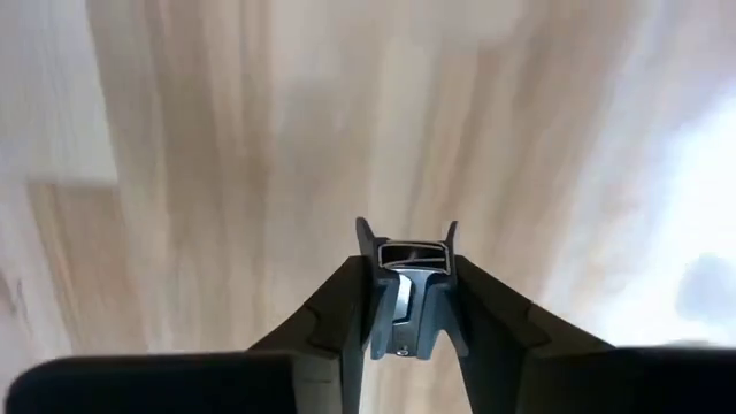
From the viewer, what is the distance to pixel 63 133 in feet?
0.414

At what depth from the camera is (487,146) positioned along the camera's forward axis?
0.454 ft

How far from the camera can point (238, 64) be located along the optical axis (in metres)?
0.121

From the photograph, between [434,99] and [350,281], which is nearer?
[350,281]

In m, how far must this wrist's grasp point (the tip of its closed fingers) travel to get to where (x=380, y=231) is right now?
0.043

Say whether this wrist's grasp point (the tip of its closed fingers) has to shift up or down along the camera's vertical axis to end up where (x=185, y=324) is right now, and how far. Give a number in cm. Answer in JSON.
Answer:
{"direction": "down", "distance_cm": 3.2}

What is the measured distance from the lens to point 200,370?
3.5cm

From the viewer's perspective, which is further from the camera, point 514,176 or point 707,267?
point 707,267

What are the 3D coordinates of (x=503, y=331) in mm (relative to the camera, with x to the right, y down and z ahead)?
(23, 22, 66)

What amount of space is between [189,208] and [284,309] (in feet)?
0.192

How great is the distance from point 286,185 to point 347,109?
0.119 ft

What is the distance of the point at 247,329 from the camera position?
0.166 m

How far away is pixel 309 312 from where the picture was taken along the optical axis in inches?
2.82

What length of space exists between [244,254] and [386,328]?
0.082 meters

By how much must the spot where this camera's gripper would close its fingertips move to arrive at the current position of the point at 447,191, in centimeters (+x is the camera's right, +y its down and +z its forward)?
(1.8, -2.6, 3.6)

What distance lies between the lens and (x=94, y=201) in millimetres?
137

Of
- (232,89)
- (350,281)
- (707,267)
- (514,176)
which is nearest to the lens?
(350,281)

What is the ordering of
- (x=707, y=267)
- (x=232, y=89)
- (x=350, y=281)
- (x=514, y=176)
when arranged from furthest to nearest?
(x=707, y=267) → (x=514, y=176) → (x=232, y=89) → (x=350, y=281)

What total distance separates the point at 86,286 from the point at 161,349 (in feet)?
0.136

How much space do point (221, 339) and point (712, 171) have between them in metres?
0.220

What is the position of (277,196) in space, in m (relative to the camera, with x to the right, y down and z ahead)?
(-0.037, -0.005, 0.141)

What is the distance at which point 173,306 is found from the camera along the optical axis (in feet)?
0.518

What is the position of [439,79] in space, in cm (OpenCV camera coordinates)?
(2.2, -4.4, 12.7)

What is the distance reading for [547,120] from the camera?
13.6 centimetres

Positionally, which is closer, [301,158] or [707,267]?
[301,158]

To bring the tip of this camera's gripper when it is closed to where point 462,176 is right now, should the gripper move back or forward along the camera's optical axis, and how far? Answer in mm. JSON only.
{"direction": "forward", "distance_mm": 34}
